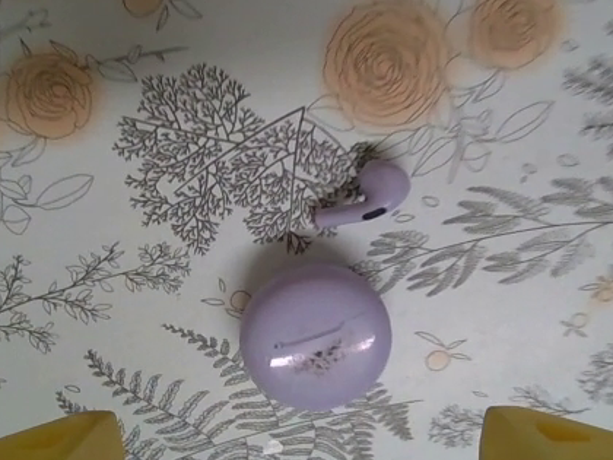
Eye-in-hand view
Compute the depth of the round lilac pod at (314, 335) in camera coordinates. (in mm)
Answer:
177
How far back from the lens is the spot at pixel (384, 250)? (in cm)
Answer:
19.4
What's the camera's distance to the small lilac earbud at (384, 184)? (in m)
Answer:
0.177
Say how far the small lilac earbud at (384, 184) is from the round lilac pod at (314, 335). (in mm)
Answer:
51
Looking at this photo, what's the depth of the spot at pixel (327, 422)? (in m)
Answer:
0.208
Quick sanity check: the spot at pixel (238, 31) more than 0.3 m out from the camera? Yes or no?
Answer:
no
